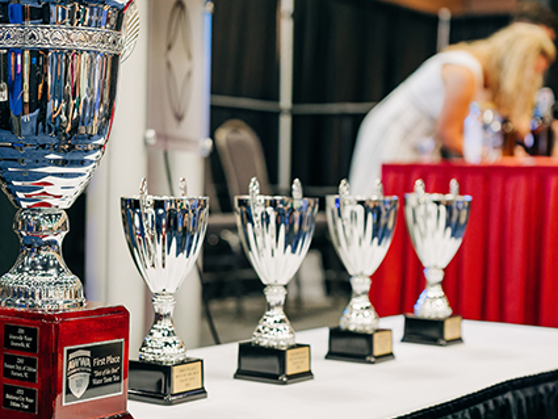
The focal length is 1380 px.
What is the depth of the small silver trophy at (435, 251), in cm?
265.8
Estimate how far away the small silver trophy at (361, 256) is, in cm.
244.7
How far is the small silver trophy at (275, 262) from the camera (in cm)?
224.9
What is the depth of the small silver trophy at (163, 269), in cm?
207.5
